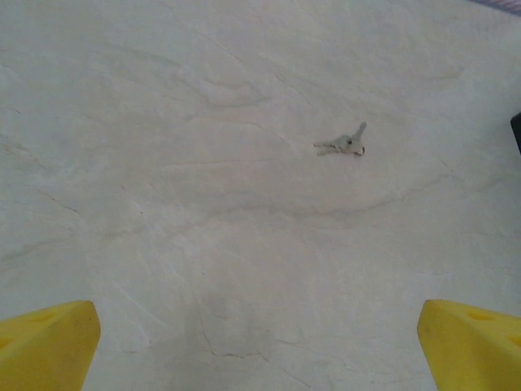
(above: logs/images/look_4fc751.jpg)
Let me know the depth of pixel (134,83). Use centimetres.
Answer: It's roughly 30.6 cm from the lens.
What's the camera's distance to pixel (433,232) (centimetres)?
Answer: About 29.8 cm.
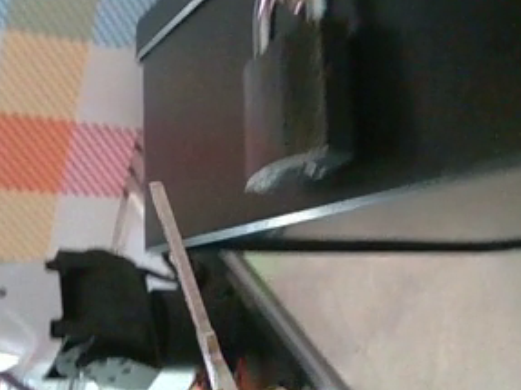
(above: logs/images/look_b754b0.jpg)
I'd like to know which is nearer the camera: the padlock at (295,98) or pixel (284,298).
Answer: The padlock at (295,98) is nearer.
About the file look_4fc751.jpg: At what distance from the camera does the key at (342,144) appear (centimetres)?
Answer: Somewhere near 31.5 cm.
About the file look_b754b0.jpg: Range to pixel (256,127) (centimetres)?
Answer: Pixel (256,127) sits about 15.3 cm away.
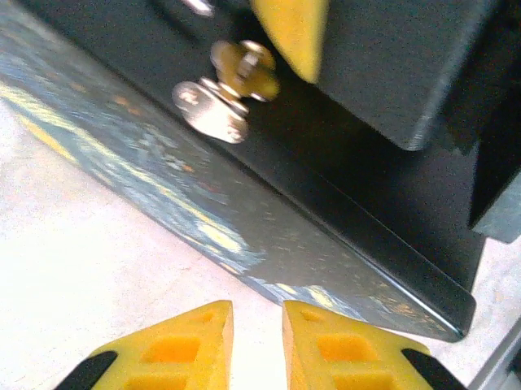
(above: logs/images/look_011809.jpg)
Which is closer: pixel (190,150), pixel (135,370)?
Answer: pixel (135,370)
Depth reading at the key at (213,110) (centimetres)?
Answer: It's roughly 9.5 cm from the lens.
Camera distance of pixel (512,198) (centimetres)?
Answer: Maybe 6.6 cm.
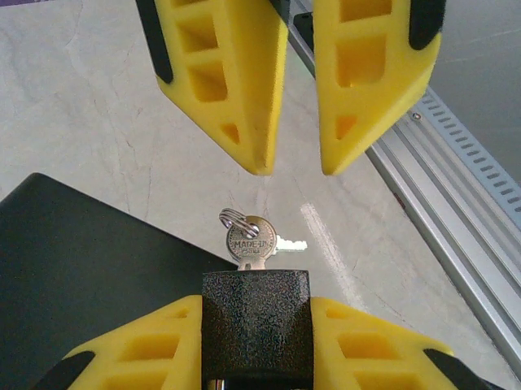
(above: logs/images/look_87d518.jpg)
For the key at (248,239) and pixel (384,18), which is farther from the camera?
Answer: The key at (248,239), it's more distant.
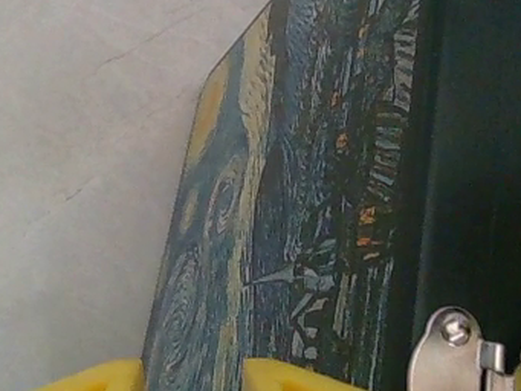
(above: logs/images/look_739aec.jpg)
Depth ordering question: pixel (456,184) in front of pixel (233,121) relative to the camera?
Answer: Yes
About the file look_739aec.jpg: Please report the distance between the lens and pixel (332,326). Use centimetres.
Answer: That's 11.2 cm.
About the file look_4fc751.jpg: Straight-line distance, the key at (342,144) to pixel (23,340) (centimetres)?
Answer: About 29.3 cm, straight-line.
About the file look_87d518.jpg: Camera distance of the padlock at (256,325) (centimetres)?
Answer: The camera is 8.1 cm from the padlock at (256,325).
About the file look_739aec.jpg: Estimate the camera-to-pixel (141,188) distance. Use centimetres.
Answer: The camera is 26.6 cm from pixel (141,188).
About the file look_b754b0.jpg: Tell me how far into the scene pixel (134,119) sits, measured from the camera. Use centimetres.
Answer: Close to 78.5 cm.
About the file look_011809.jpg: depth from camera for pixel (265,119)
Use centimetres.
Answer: Approximately 10.2 cm.
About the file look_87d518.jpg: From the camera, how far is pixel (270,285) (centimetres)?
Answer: The depth is 8.5 cm.
